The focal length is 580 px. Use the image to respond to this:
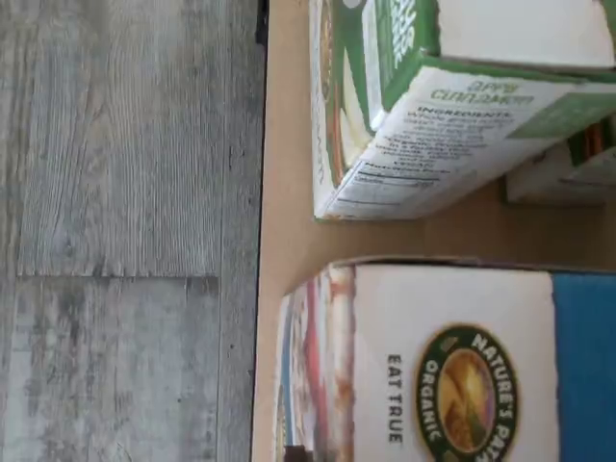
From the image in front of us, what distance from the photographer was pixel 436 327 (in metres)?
0.12

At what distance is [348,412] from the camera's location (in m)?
0.11

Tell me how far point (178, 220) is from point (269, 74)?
0.401ft

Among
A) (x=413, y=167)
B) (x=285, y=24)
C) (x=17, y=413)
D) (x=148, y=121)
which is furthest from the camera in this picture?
(x=148, y=121)

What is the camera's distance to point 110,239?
39.2 cm

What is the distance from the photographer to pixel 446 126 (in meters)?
0.16

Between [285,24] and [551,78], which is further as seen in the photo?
[285,24]

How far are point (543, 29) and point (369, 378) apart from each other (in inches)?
3.40

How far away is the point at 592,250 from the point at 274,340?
191 millimetres

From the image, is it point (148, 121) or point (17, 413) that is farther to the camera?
point (148, 121)

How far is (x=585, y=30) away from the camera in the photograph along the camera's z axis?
132mm

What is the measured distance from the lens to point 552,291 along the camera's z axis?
0.12 metres

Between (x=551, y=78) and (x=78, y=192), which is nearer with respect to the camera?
(x=551, y=78)

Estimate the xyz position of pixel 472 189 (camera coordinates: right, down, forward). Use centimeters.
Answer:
(6.8, -2.3, 25.3)

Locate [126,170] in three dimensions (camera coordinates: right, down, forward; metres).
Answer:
(-0.130, -0.049, 0.401)

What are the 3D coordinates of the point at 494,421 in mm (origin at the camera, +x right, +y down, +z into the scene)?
(35, 36, 116)

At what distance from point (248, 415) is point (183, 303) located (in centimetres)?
8.5

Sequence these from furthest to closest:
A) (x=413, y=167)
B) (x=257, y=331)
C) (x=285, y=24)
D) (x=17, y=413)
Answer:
(x=17, y=413) → (x=285, y=24) → (x=257, y=331) → (x=413, y=167)

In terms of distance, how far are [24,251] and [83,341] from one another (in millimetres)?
71

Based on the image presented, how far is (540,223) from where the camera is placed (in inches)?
13.32

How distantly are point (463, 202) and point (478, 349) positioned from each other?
229 millimetres

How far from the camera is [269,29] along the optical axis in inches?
13.47

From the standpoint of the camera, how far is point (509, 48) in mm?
129
